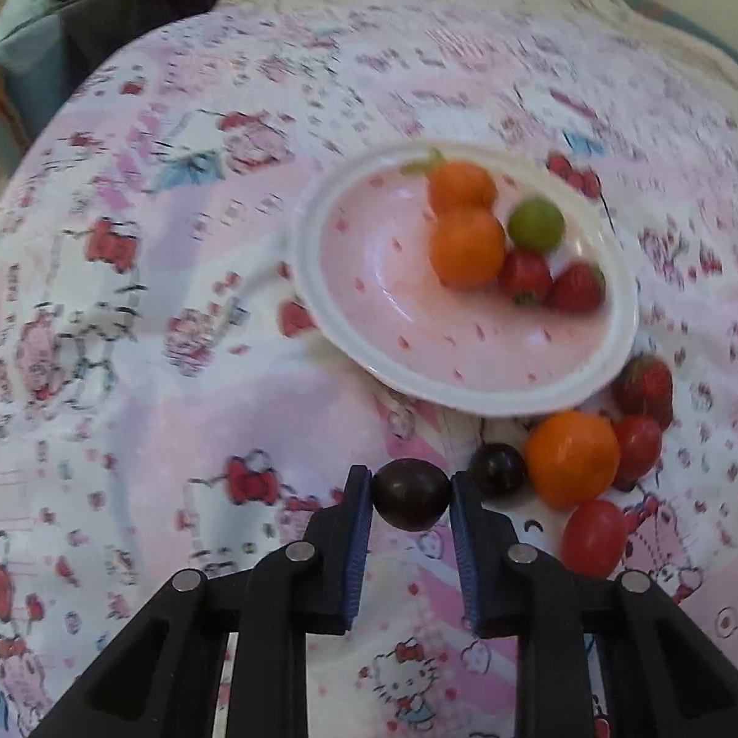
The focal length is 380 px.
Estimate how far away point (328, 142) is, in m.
0.222
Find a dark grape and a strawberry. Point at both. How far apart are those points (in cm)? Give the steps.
Dark grape: pixel (410, 493), depth ≈ 10.7 cm
Strawberry: pixel (644, 388), depth ≈ 16.6 cm
Offset across the image ≈ 12.2 cm
Depth offset = 16.6 - 10.7 = 5.9 cm
Total distance = √(offset across the image² + depth offset²) = √(12.2² + 5.9²) = 13.6 cm
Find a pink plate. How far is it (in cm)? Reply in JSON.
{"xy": [383, 360], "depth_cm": 16.1}
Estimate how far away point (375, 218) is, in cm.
21.4
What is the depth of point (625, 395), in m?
0.175
